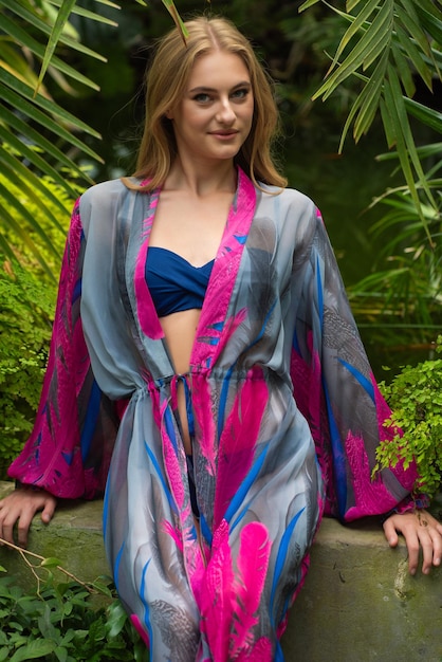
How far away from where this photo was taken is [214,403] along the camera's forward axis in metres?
2.39

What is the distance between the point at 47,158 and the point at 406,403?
5.46m

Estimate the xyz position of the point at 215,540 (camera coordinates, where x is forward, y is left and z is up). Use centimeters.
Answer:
(228, 1, -41)

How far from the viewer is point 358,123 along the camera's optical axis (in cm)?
249

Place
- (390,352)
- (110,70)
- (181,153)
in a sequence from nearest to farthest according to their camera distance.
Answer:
(181,153), (390,352), (110,70)

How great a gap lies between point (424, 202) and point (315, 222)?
2.92 m

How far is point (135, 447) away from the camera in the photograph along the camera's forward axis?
2434mm

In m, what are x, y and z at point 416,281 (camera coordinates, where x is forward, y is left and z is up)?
(4.47, -0.74, 0.19)

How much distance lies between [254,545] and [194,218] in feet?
2.33

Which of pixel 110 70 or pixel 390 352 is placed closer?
pixel 390 352

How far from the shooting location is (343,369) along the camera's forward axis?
8.43 feet

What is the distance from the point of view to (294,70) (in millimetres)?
12062

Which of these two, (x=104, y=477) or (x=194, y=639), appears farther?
(x=104, y=477)

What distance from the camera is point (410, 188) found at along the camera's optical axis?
251cm

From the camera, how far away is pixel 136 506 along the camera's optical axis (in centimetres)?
234

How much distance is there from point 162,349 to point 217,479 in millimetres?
292

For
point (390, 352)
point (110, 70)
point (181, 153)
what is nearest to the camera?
point (181, 153)

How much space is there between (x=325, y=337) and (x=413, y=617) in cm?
62

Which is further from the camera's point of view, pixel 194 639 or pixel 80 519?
pixel 80 519

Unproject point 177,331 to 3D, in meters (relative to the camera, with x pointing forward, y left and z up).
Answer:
(2.44, 0.09, 0.00)

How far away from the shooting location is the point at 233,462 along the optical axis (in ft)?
7.79

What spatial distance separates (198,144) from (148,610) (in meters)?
0.96

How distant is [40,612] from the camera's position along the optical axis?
2.46 m
